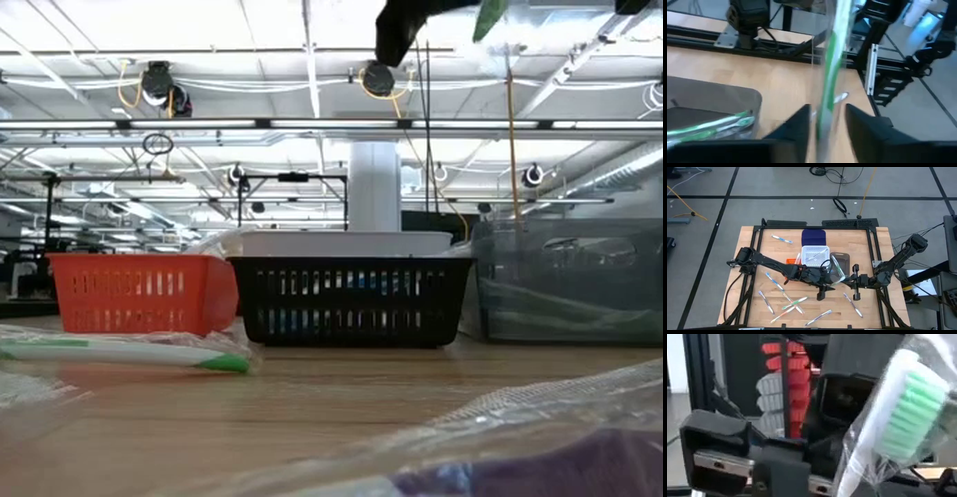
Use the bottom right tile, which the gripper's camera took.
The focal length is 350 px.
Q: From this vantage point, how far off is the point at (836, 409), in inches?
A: 7.5 in
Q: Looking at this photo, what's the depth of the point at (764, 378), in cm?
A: 279.5 cm
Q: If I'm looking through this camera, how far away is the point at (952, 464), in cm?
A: 302.5 cm
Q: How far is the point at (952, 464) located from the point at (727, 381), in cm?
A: 308.6 cm
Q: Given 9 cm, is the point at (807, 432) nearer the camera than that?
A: no
